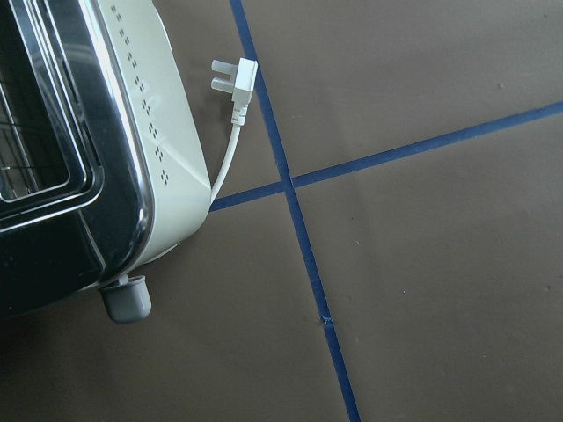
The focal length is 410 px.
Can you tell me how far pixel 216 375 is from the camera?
38.7 centimetres

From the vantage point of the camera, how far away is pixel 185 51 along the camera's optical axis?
1.188 ft

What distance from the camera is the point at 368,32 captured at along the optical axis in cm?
35.9

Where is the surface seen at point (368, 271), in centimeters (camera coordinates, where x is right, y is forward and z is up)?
(7.9, 37.6, -5.3)

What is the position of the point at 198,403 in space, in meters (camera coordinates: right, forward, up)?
(-0.080, 0.389, -0.181)

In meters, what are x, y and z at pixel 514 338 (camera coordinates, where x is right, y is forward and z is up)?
(0.215, 0.378, -0.116)

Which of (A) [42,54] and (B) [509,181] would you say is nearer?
(A) [42,54]

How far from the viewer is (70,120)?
0.626 ft

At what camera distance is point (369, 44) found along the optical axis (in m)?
0.36

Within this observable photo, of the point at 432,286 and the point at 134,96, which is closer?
the point at 134,96

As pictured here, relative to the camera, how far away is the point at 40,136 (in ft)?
0.83

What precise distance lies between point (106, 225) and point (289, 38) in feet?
0.81

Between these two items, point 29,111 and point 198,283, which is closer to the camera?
point 29,111

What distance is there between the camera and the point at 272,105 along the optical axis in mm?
366

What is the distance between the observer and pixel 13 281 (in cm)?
19.6

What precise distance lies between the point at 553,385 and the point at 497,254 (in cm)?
13.7

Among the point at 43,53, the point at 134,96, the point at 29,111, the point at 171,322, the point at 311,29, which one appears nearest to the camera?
the point at 43,53

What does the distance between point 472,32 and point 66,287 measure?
0.37 meters

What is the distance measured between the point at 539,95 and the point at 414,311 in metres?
0.22

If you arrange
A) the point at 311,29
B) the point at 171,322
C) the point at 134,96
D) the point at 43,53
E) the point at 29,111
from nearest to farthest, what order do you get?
1. the point at 43,53
2. the point at 134,96
3. the point at 29,111
4. the point at 311,29
5. the point at 171,322

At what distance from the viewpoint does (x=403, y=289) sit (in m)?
0.38

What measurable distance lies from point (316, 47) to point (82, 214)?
0.26 m

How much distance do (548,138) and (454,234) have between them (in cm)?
11.8
